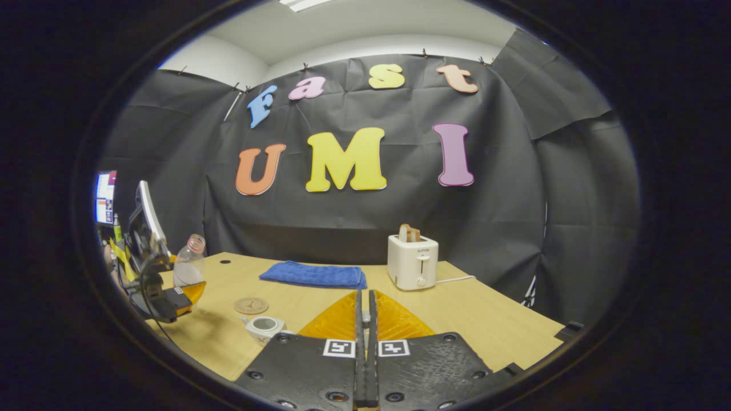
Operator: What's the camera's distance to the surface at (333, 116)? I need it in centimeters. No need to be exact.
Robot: The depth is 80 cm.
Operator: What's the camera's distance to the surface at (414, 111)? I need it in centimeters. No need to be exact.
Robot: The depth is 72 cm.
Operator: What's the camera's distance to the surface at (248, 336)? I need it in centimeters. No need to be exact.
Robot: The depth is 25 cm.
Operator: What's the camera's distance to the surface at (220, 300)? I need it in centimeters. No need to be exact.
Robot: The depth is 37 cm.
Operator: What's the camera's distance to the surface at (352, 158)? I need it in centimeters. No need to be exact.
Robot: The depth is 79 cm.
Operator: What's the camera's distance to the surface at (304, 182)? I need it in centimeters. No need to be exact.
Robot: The depth is 85 cm.
